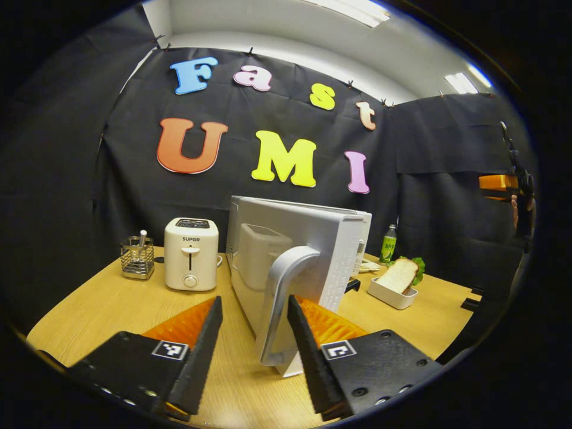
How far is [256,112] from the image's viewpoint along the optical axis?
838mm

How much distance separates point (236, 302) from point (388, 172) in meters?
1.255

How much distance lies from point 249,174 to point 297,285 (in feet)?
2.507

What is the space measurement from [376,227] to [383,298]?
0.783 meters

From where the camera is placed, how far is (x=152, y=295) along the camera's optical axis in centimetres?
29.4

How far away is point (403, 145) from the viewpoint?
1.126 metres

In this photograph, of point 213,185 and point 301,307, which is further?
point 213,185

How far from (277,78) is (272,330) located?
1279 mm

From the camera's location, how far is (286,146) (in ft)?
3.016

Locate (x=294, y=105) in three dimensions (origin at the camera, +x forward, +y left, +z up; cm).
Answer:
(91.7, -7.0, 70.1)

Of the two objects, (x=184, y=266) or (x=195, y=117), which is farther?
(x=195, y=117)

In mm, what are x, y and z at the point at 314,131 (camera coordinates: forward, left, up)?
(975, -177, 528)

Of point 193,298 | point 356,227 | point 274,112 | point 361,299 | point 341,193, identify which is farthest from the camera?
point 341,193

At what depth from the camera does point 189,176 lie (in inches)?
27.93

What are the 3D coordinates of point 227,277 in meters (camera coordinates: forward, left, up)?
(0.478, 0.155, -0.197)

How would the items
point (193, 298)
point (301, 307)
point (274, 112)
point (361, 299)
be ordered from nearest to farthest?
point (301, 307)
point (193, 298)
point (361, 299)
point (274, 112)

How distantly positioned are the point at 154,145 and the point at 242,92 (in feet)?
1.813

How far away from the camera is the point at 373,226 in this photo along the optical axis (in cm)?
111.1

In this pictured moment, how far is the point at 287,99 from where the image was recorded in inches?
35.47

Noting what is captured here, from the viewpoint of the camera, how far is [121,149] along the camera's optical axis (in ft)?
1.734

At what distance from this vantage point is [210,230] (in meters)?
0.398

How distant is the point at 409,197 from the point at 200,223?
127.3 cm

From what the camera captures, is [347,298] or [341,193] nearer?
[347,298]
